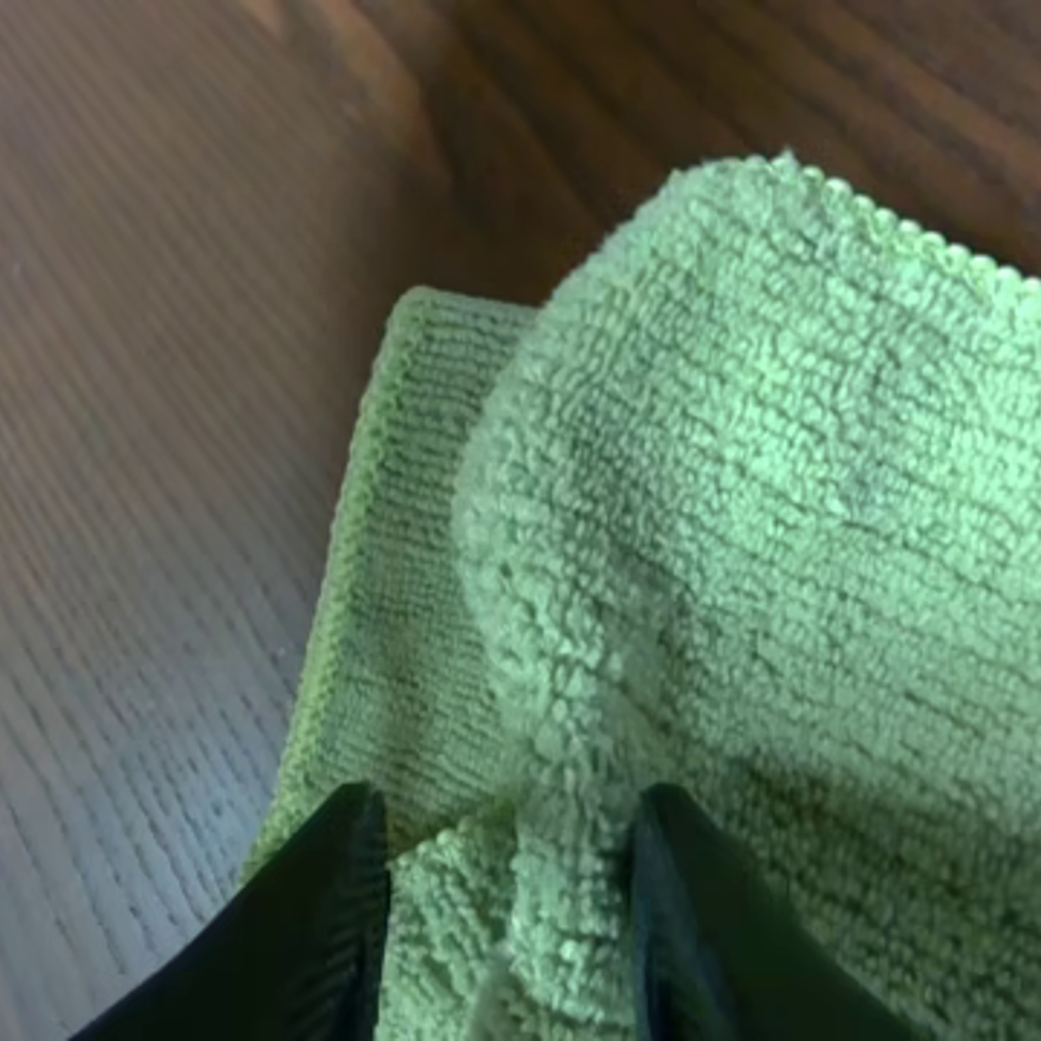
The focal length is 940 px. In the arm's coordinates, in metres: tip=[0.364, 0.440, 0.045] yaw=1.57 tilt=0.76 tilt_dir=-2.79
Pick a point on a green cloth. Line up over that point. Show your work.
Green cloth: pixel (837, 536)
Spot straight below the gripper: (608, 836)
Gap right in the picture ≈ 0.036 m
Gap up in the picture ≈ 0.038 m
Picture right, in the arm's axes = (cos(yaw), sin(yaw)) = (cos(1.57), sin(1.57)) = (0.001, 1.000)
Picture up, in the arm's axes = (-sin(yaw), cos(yaw)) = (-1.000, 0.001)
Move = gap right · picture right + gap up · picture up = 0.036 · (0.001, 1.000) + 0.038 · (-1.000, 0.001) = (-0.038, 0.036) m
Goal = tip + move = (0.364, 0.440) + (-0.038, 0.036) = (0.326, 0.476) m
Length of the move = √((-0.038)² + 0.036²) = 0.052 m
Lined up before the move (within 0.02 m)? 0.052 ≥ 0.02, so no
